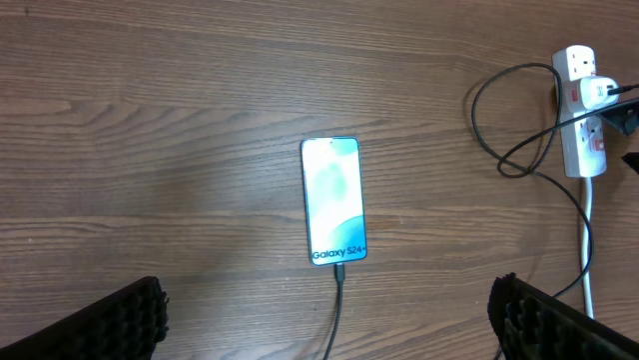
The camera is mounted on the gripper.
Query: Robot, how far are your fingertips from the phone?
A. 9.8 centimeters
B. 31.7 centimeters
C. 14.5 centimeters
D. 21.4 centimeters
Result: B. 31.7 centimeters
